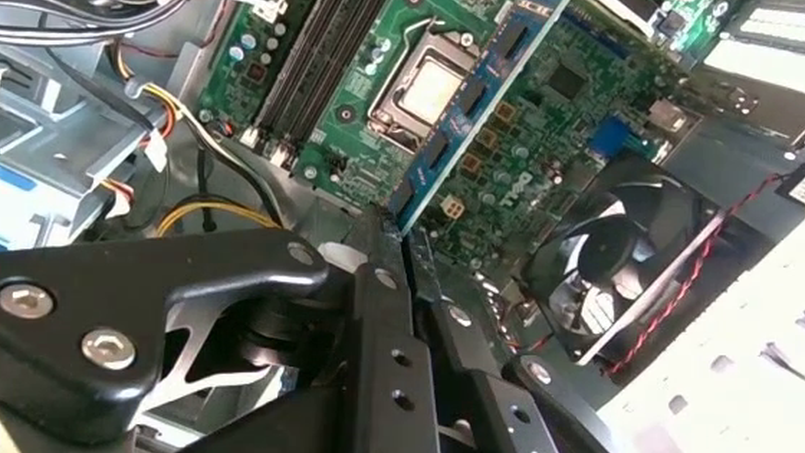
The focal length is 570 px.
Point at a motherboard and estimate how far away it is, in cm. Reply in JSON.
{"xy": [555, 55], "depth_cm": 33.2}
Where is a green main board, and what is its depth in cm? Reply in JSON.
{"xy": [526, 167], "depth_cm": 36.5}
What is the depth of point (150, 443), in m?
0.268
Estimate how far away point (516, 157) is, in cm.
36.1
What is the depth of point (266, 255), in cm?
11.0
